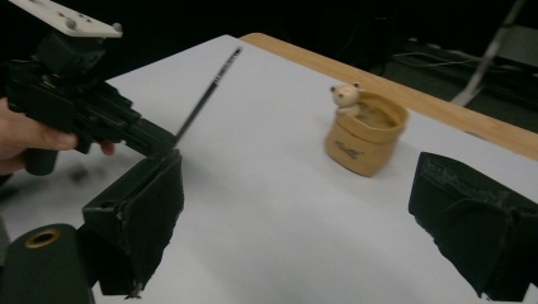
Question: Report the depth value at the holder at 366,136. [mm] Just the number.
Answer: 295

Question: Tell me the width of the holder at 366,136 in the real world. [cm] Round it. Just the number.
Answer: 7

